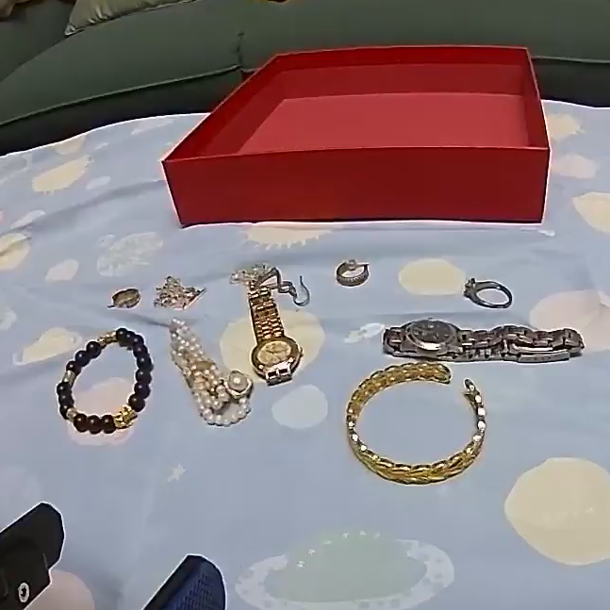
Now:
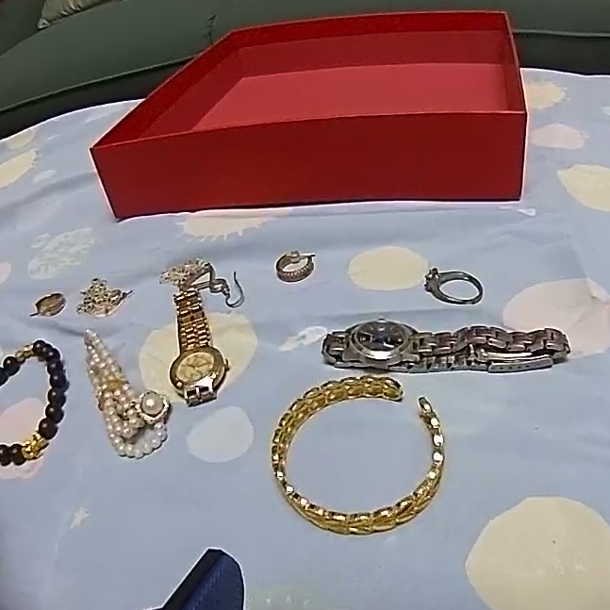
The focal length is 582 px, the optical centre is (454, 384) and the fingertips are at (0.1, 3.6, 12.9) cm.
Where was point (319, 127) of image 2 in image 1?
[367, 155]
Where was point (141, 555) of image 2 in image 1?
[232, 504]
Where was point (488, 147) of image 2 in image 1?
[514, 178]
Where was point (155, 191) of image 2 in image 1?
[219, 203]
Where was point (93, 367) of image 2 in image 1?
[181, 350]
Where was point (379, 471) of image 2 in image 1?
[433, 435]
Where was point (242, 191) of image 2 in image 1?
[300, 207]
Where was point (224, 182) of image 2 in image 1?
[283, 198]
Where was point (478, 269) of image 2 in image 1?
[508, 280]
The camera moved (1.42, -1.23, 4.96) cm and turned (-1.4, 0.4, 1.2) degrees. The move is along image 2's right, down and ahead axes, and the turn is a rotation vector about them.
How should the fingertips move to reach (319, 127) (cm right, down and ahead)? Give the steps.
In image 1: (367, 155)
Lens distortion: too large to triangulate
Estimated depth ≈ 25.6 cm
Right of the camera ≈ -6.6 cm
Down from the camera ≈ -12.4 cm
From the fingertips = (right, down, depth) - fingertips = (-6.6, -12.4, 25.6) - (0.1, 3.6, 12.9) = (-6.7, -16.0, 12.7) cm
Between the fingers? no
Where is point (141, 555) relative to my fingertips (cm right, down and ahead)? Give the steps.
In image 1: (232, 504)
Lens distortion: too large to triangulate
Estimated depth ≈ 16.1 cm
Right of the camera ≈ -10.0 cm
Down from the camera ≈ 5.5 cm
From the fingertips = (right, down, depth) - fingertips = (-10.0, 5.5, 16.1) - (0.1, 3.6, 12.9) = (-10.1, 1.9, 3.2) cm
Between the fingers? no
